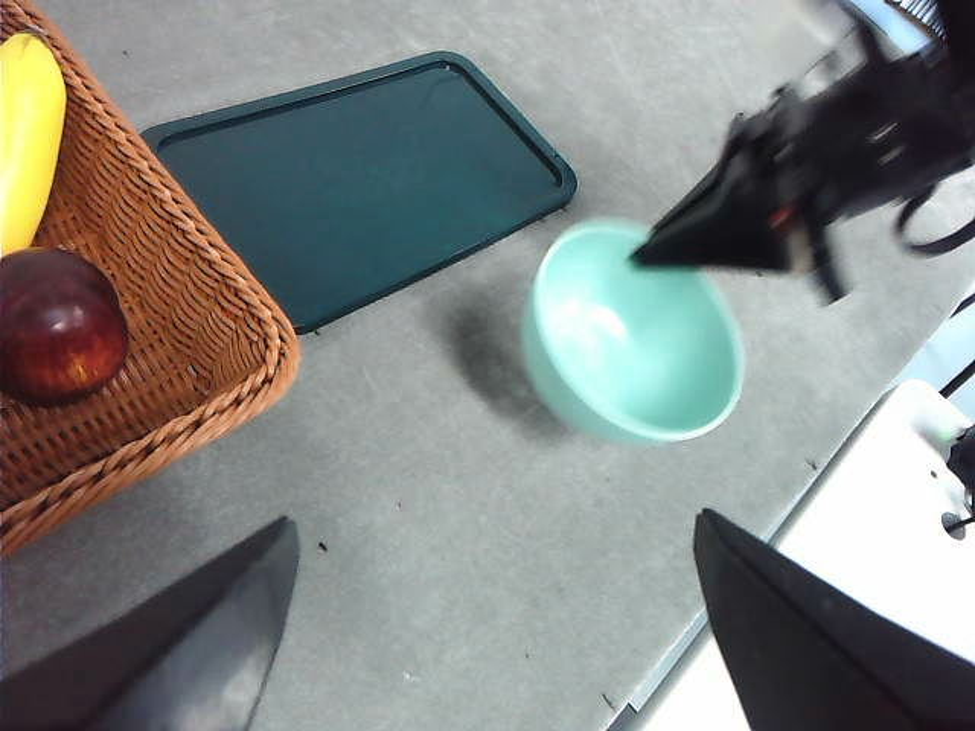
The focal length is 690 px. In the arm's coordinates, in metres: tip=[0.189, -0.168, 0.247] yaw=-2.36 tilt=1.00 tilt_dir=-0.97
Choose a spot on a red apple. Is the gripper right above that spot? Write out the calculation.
Red apple: at (63, 320)
Spot straight below the gripper: (362, 730)
Error right in the picture ≈ -0.145 m
Error up in the picture ≈ 0.134 m
Picture right, in the arm's axes = (cos(yaw), sin(yaw)) = (cos(-2.36), sin(-2.36)) = (-0.710, -0.704)
Picture up, in the arm's axes = (-sin(yaw), cos(yaw)) = (0.704, -0.710)
Move = error right × picture right + error up × picture up = -0.145 × (-0.710, -0.704) + 0.134 × (0.704, -0.710) = (0.197, 0.007) m
New position = tip + move = (0.189, -0.168) + (0.197, 0.007) = (0.386, -0.161) m
Distance to move = √(0.197² + 0.007²) = 0.197 m
Lined up (within 0.02 m)? 0.197 ≥ 0.02, so no
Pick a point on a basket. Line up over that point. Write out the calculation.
Basket: at (210, 358)
Spot straight below the gripper: (362, 730)
Error right in the picture ≈ -0.096 m
Error up in the picture ≈ 0.156 m
Picture right, in the arm's axes = (cos(yaw), sin(yaw)) = (cos(-2.36), sin(-2.36)) = (-0.710, -0.704)
Picture up, in the arm's axes = (-sin(yaw), cos(yaw)) = (0.704, -0.710)
Move = error right × picture right + error up × picture up = -0.096 × (-0.710, -0.704) + 0.156 × (0.704, -0.710) = (0.178, -0.043) m
New position = tip + move = (0.189, -0.168) + (0.178, -0.043) = (0.367, -0.211) m
Distance to move = √(0.178² + (-0.043)²) = 0.183 m
Lined up to begin with (within 0.02 m)? 0.183 ≥ 0.02, so no
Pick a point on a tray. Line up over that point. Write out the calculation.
Tray: at (357, 183)
Spot straight below the gripper: (362, 730)
Error right in the picture ≈ -0.042 m
Error up in the picture ≈ 0.317 m
Picture right, in the arm's axes = (cos(yaw), sin(yaw)) = (cos(-2.36), sin(-2.36)) = (-0.710, -0.704)
Picture up, in the arm's axes = (-sin(yaw), cos(yaw)) = (0.704, -0.710)
Move = error right × picture right + error up × picture up = -0.042 × (-0.710, -0.704) + 0.317 × (0.704, -0.710) = (0.253, -0.196) m
New position = tip + move = (0.189, -0.168) + (0.253, -0.196) = (0.442, -0.364) m
Distance to move = √(0.253² + (-0.196)²) = 0.320 m
Lined up to begin with (within 0.02 m)? 0.320 ≥ 0.02, so no
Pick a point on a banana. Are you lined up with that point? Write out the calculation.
Banana: at (32, 84)
Spot straight below the gripper: (362, 730)
Error right in the picture ≈ -0.195 m
Error up in the picture ≈ 0.255 m
Picture right, in the arm's axes = (cos(yaw), sin(yaw)) = (cos(-2.36), sin(-2.36)) = (-0.710, -0.704)
Picture up, in the arm's axes = (-sin(yaw), cos(yaw)) = (0.704, -0.710)
Move = error right × picture right + error up × picture up = -0.195 × (-0.710, -0.704) + 0.255 × (0.704, -0.710) = (0.318, -0.044) m
New position = tip + move = (0.189, -0.168) + (0.318, -0.044) = (0.507, -0.212) m
Distance to move = √(0.318² + (-0.044)²) = 0.321 m
Lined up (within 0.02 m)? 0.321 ≥ 0.02, so no
